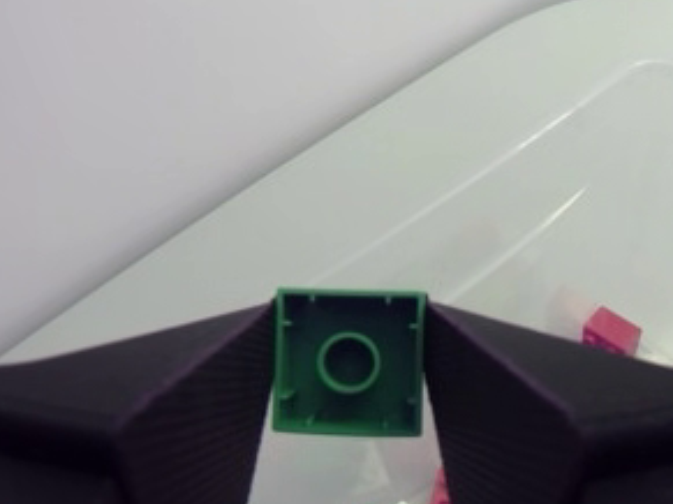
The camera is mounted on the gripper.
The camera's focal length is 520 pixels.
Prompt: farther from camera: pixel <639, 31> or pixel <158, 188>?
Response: pixel <639, 31>

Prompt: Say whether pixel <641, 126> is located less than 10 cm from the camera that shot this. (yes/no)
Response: No.

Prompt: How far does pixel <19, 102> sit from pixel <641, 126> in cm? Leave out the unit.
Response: 40.9

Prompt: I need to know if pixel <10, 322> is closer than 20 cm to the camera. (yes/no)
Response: No.

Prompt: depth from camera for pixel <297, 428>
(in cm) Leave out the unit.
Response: 10.2

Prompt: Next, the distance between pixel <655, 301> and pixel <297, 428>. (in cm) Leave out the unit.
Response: 25.2

